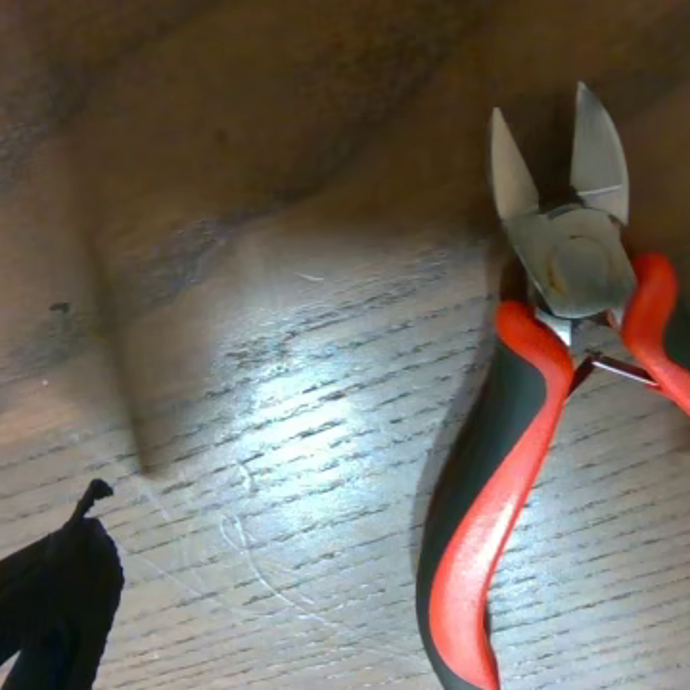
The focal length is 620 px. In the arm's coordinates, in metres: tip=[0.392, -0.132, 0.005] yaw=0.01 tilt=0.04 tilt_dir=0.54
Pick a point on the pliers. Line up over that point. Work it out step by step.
Pliers: at (589, 286)
Going straight down, the gripper lands at: (406, 499)
Error right in the image ≈ 0.023 m
Error up in the image ≈ 0.044 m
Image right, in the arm's axes = (cos(yaw), sin(yaw)) = (cos(0.01), sin(0.01)) = (1.000, 0.010)
Image up, in the arm's axes = (-sin(yaw), cos(yaw)) = (-0.010, 1.000)
Move = error right · image right + error up · image up = 0.023 · (1.000, 0.010) + 0.044 · (-0.010, 1.000) = (0.023, 0.044) m
New position = tip + move = (0.392, -0.132) + (0.023, 0.044) = (0.415, -0.088) m
Distance to move = √(0.023² + 0.044²) = 0.050 m
Lined up before moving (within 0.02 m)? 0.050 ≥ 0.02, so no
